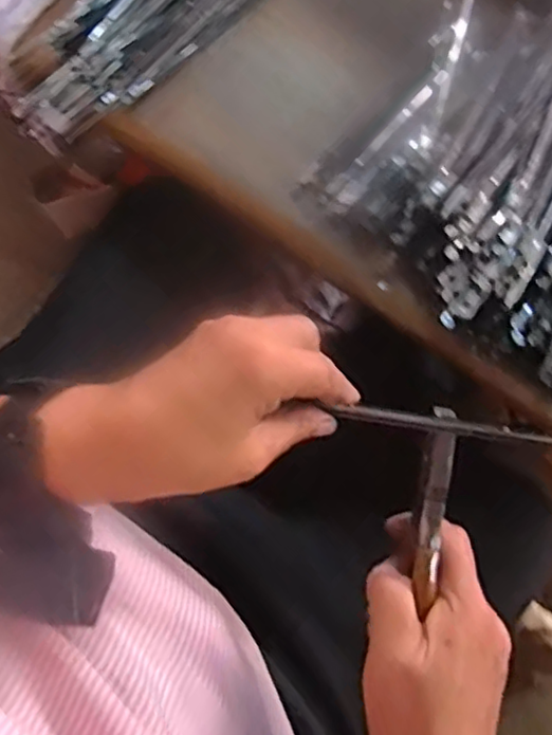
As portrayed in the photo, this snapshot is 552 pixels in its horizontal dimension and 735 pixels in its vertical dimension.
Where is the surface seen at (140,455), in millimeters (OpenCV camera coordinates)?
(-58, 31, 285)

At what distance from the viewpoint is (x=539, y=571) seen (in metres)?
0.60

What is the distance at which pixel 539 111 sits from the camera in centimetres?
41.1

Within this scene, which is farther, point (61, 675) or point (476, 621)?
point (476, 621)

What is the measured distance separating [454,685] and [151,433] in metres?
0.18

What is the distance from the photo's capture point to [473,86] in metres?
0.43

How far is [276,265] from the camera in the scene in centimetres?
89.8

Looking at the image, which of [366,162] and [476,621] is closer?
[476,621]

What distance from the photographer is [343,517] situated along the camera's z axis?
2.120 ft

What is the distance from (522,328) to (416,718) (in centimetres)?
21.1

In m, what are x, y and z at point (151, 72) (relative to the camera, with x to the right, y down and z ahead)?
(-0.095, -0.227, 0.454)

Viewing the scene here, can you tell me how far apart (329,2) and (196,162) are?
17.3 cm

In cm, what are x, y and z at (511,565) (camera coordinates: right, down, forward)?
(18.6, 14.4, 59.8)

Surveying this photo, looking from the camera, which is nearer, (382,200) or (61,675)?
(61,675)

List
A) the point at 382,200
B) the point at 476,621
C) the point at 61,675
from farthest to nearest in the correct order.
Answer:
the point at 382,200
the point at 476,621
the point at 61,675

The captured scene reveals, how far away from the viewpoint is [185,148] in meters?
0.46

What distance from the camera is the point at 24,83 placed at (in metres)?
0.45

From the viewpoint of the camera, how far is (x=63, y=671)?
320 millimetres

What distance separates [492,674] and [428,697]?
3.8 cm

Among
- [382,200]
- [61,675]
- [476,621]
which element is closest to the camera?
[61,675]

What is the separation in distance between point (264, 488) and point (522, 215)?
14.81 inches

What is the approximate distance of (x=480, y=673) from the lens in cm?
35.0

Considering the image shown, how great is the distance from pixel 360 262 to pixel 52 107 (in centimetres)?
25.5
